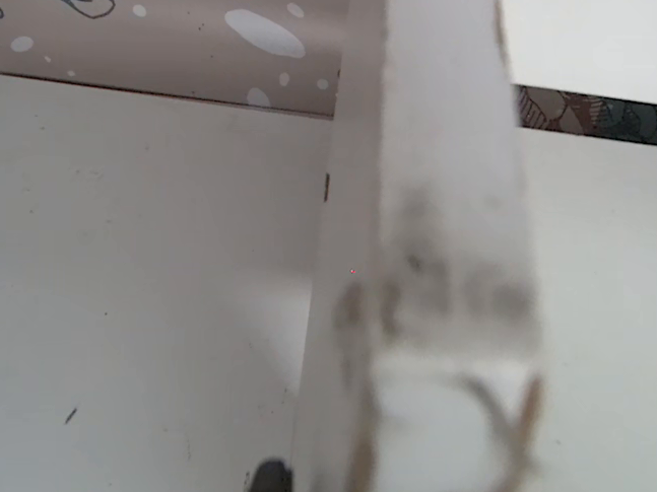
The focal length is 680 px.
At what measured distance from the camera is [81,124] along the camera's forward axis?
1.641ft

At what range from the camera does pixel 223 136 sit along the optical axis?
50.7 centimetres

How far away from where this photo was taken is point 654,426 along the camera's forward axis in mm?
175

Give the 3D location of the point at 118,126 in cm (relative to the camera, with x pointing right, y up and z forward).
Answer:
(-15.5, 8.6, 50.4)

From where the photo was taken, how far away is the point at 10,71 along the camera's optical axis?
1.783ft

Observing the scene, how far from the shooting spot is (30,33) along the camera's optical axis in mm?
512

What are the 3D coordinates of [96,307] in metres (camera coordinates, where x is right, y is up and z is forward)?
(-0.140, -0.031, 0.433)

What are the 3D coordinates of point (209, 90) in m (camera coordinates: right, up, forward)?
(-0.096, 0.121, 0.547)

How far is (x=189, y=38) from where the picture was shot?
20.03 inches

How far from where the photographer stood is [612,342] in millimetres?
187

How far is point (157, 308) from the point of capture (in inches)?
17.17

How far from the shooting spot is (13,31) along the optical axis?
0.51 m
